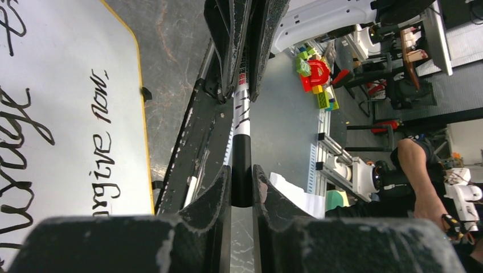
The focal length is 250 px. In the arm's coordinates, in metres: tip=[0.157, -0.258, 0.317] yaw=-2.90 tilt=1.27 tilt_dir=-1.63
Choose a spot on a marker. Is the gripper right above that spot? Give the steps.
Marker: at (241, 131)
Spot straight below the gripper: (119, 187)
Offset right in the picture ~ -0.007 m (measured in the arm's xy plane; from this camera angle, the point appears right of the landing spot)
Offset up in the picture ~ 0.020 m
Picture right, in the arm's axes = (cos(yaw), sin(yaw)) = (cos(-2.90), sin(-2.90)) = (-0.971, -0.239)
Picture up, in the arm's axes = (-sin(yaw), cos(yaw)) = (0.239, -0.971)
Move = offset right * picture right + offset up * picture up = -0.007 * (-0.971, -0.239) + 0.020 * (0.239, -0.971) = (0.012, -0.018) m
Goal = tip + move = (0.157, -0.258) + (0.012, -0.018) = (0.169, -0.276) m
Length of the move = sqrt(0.012**2 + (-0.018)**2) = 0.022 m
Lined up (within 0.02 m)? 0.022 >= 0.02, so no
